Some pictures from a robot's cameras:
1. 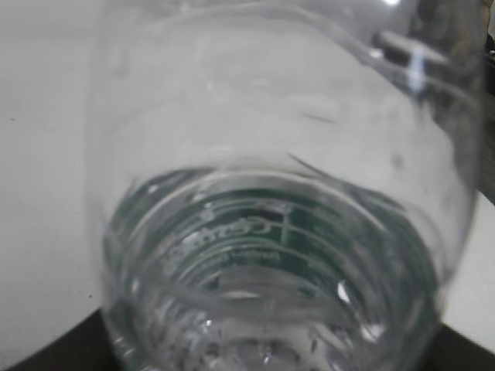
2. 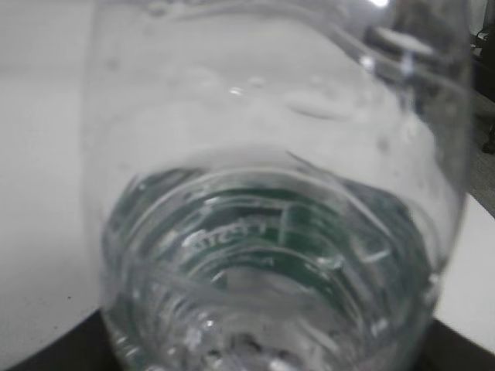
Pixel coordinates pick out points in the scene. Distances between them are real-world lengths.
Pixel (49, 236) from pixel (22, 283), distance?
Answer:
2.5 cm
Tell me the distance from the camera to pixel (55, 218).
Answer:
18.4 cm
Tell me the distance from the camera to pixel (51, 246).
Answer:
17.3 cm
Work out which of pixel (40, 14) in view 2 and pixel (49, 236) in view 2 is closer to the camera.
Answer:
pixel (49, 236) in view 2
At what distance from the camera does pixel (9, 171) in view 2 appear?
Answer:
20.0 cm
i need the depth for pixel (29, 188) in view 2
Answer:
19.5 cm
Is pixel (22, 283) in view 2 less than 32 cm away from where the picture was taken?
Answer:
yes
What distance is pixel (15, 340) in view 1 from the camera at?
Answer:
14.4 cm
